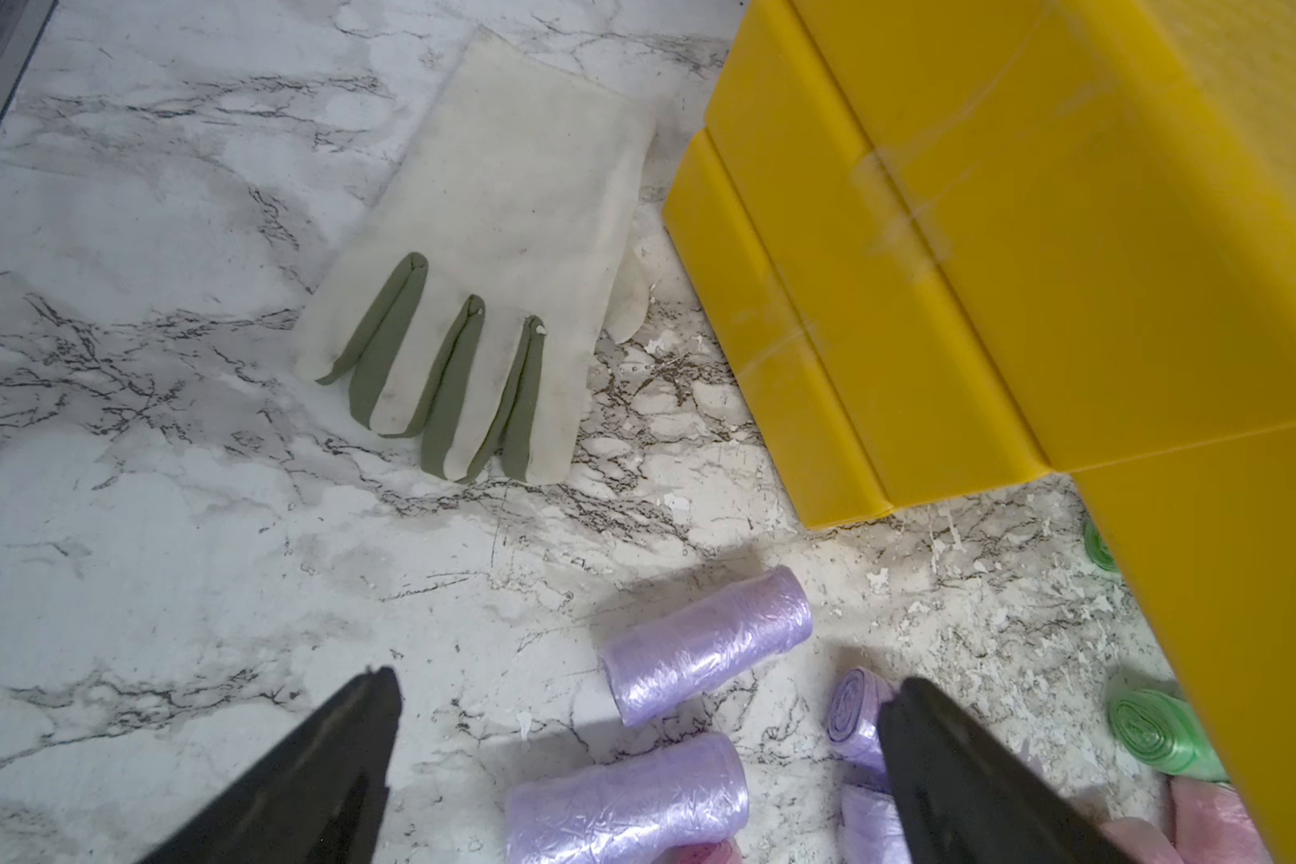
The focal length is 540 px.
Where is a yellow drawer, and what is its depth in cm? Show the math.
Position in the image: (801, 419)
Edge pixels: (677, 172), (850, 522)
Apparent span = √((850 - 677)² + (522 - 172)²) = 390 px
Real span ≈ 19.8 cm
Depth = focal length · real span / apparent span = 540 · 19.8 / 390 = 27.4 cm
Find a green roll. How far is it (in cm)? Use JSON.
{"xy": [1155, 725], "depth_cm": 29.0}
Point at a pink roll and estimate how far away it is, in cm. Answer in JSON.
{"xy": [1215, 832], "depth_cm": 28.0}
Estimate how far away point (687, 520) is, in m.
0.294
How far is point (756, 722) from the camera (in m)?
0.271
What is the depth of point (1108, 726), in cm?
31.7
